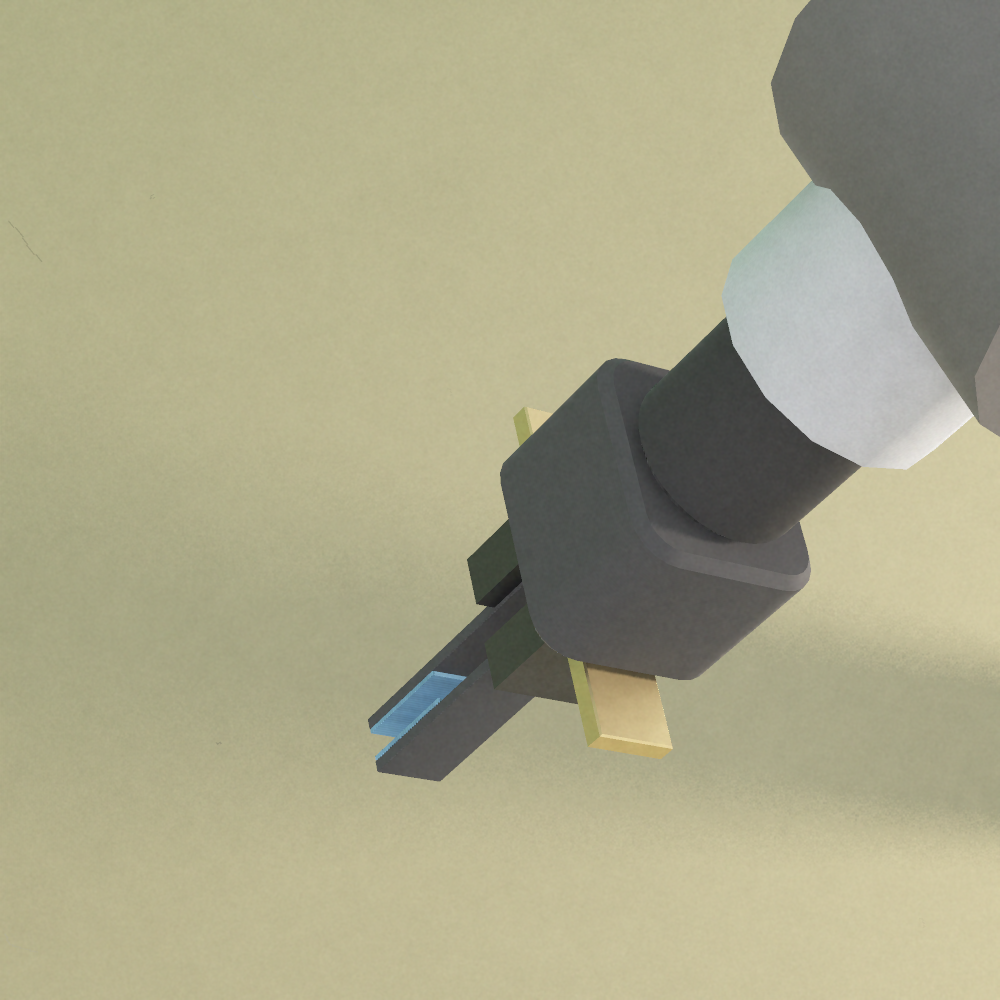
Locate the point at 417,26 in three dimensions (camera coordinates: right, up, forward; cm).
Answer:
(-3.7, 21.5, 137.7)

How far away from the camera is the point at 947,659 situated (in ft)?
3.868

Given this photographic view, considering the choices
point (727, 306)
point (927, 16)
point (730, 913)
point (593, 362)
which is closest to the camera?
point (927, 16)

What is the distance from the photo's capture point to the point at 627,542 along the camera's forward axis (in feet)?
2.274

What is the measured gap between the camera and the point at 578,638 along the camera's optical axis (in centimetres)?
71.2

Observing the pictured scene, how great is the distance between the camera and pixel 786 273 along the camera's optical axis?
0.655 metres

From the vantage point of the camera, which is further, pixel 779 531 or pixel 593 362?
pixel 593 362

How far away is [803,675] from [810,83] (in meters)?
0.559

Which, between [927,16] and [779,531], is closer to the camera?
[927,16]

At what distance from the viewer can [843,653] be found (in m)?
1.180

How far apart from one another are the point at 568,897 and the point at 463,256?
0.311 meters

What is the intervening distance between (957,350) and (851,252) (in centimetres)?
4.1

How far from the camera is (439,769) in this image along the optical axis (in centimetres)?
79.8

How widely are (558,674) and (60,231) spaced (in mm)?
616

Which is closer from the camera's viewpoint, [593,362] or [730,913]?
[730,913]

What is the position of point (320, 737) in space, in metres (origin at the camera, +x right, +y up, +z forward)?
(-0.068, -0.090, 1.157)

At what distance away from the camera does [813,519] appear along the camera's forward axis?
1218 millimetres

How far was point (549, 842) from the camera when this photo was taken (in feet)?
3.709

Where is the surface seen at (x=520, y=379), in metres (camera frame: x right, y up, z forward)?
(0.008, 0.050, 1.259)

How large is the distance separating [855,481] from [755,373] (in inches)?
22.58

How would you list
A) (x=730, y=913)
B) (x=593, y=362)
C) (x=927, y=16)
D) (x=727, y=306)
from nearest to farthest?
(x=927, y=16) < (x=727, y=306) < (x=730, y=913) < (x=593, y=362)

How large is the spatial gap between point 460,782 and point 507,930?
0.065 m

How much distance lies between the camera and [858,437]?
0.661 meters
